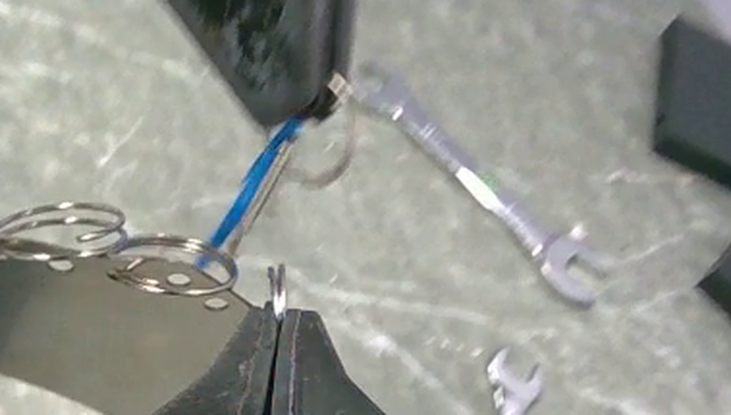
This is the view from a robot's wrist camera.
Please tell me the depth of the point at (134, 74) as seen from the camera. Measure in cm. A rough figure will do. 53 centimeters or so.
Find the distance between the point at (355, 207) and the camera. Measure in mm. I'd estimate 533 millimeters.
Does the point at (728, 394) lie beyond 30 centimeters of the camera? Yes.
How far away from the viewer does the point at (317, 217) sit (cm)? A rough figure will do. It's about 52 centimeters away.
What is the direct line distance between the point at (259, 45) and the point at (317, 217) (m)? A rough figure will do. Somewhere around 0.39 meters.
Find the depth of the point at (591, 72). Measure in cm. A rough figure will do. Close to 70 centimeters.
